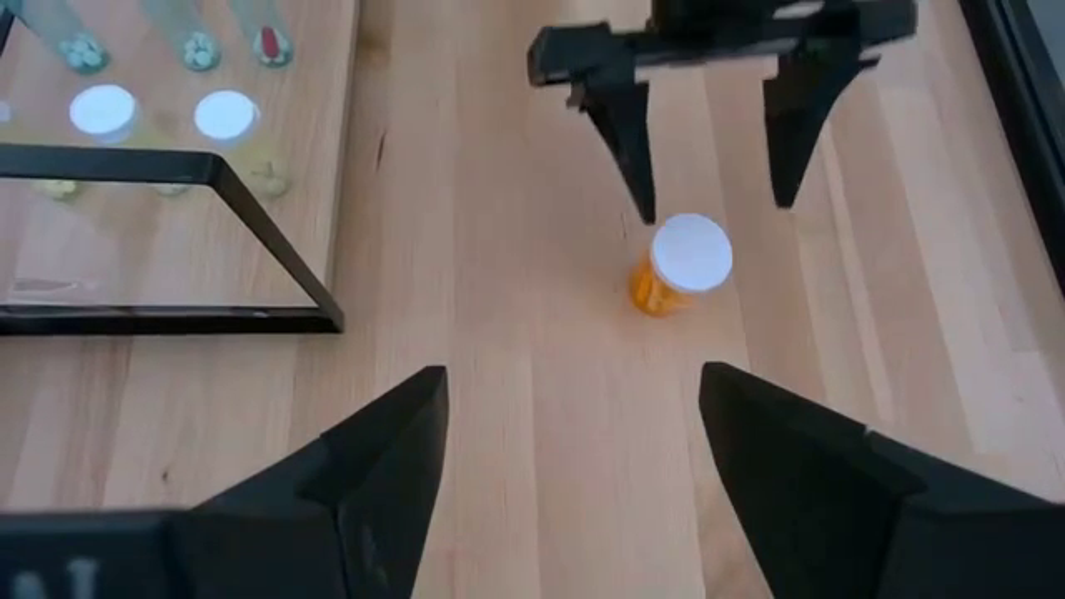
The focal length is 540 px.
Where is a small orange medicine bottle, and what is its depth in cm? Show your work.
Pixel: (686, 265)
Edges: (652, 240), (704, 292)
Apparent size = sqrt((704 - 652)^2 + (292 - 240)^2) = 74 px
Actual size ≈ 3.9 cm
Distance from the camera = focal length * actual size / apparent size = 540 * 3.9 / 74 = 28.5 cm
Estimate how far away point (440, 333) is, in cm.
33.8
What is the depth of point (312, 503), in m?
0.06
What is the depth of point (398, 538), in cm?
7.5
